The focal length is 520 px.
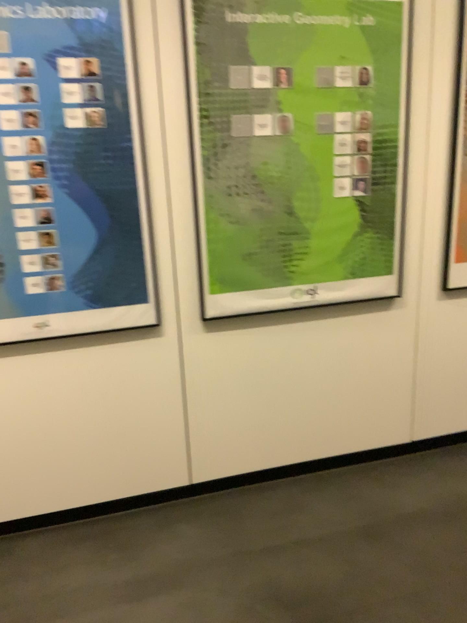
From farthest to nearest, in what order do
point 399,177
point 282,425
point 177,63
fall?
point 282,425
point 399,177
point 177,63

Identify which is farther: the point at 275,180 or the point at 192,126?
the point at 275,180

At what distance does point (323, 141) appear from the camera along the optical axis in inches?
82.5

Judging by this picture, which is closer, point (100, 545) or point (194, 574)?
point (194, 574)

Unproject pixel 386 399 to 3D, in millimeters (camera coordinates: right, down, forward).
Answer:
(751, 460, 2535)

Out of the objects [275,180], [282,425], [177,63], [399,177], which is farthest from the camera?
[282,425]

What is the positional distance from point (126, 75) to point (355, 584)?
197 centimetres

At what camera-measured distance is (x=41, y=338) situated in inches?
78.9

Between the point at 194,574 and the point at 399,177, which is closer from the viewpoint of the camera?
the point at 194,574

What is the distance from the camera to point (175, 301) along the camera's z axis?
2127mm

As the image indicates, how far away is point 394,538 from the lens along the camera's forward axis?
206cm

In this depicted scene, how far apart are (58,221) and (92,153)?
0.91 feet

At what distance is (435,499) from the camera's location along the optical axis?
229 centimetres

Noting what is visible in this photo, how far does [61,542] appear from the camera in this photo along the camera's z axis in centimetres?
212

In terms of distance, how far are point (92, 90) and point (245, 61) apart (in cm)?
57

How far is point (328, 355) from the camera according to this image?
93.9 inches

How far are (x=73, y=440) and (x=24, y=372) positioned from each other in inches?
14.0

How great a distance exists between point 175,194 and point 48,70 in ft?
1.97

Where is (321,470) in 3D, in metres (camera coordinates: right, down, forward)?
(0.43, 0.80, 2.52)

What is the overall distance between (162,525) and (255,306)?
1.00 m

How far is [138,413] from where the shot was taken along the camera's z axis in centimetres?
220

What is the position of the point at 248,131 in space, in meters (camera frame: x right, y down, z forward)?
(0.06, -0.67, 2.01)

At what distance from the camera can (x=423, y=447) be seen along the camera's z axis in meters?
2.67
